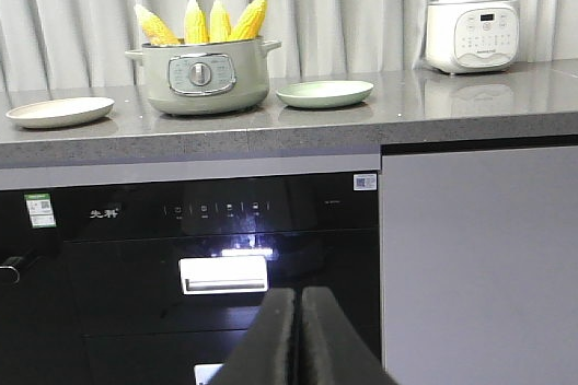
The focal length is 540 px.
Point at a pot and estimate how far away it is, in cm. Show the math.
Position in the image: (216, 78)
Opposite edges: (202, 44), (206, 112)
Apparent size = √((206 - 202)² + (112 - 44)²) = 68 px
Physical size ≈ 12.4 cm
Distance = focal length × physical size / apparent size = 540 × 12.4 / 68 = 98.5 cm
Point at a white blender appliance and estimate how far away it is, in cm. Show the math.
Position in the image: (473, 7)
Opposite edges: (427, 10), (518, 10)
Apparent size = 518 - 427 = 91 px
Physical size ≈ 20.7 cm
Distance = focal length × physical size / apparent size = 540 × 20.7 / 91 = 122.8 cm
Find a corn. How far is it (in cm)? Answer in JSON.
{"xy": [158, 32], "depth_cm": 107.2}
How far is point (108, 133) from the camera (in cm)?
96.1
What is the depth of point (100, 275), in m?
1.04
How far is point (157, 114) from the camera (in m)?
1.10
